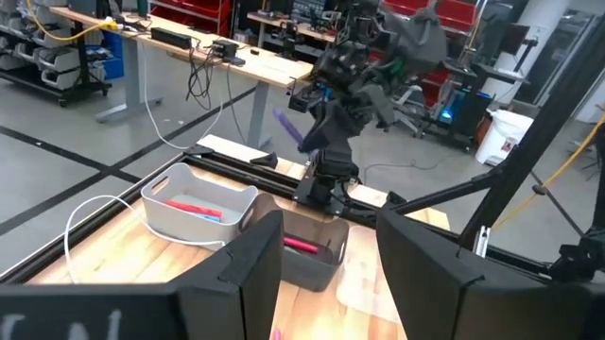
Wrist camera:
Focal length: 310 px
[request] whats the distance to the dark grey plastic bin seen at (309,269) from the gripper fingers
Options: 44.4 cm | 188.0 cm | 91.4 cm | 387.0 cm
[reply] 44.4 cm
